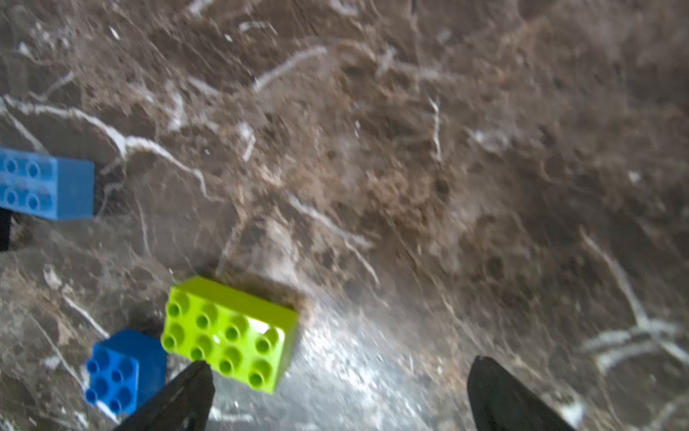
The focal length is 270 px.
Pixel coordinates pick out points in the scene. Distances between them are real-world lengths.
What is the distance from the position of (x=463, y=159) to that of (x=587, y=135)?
0.05 meters

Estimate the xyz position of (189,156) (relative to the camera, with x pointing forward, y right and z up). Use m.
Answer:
(0.149, -0.086, 0.031)

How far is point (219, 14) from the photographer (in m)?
0.14

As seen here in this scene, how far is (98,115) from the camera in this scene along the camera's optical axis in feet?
0.52

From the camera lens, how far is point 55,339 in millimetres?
180

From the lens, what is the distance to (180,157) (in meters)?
0.15

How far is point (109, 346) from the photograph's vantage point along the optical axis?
0.15m

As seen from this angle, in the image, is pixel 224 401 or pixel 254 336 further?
pixel 224 401

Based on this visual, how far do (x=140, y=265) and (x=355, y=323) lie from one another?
134 millimetres

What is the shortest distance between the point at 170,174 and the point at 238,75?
0.07 m

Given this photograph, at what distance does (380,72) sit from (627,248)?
0.13 meters

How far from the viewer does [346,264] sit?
13.6 cm

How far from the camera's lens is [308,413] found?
0.15 metres

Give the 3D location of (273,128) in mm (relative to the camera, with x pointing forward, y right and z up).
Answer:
(138, -36, 42)

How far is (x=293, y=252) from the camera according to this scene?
0.14m

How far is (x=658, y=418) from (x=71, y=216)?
0.998 ft

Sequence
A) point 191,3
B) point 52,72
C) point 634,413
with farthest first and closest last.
point 52,72 → point 191,3 → point 634,413

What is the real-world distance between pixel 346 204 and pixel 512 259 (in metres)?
0.08

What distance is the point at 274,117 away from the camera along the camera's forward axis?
0.452 ft

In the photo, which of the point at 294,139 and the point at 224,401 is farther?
the point at 224,401

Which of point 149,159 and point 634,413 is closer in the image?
point 634,413

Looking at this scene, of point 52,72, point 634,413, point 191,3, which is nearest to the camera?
point 634,413

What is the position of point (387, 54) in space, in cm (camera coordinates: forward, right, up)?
(12.5, 2.0, 6.9)
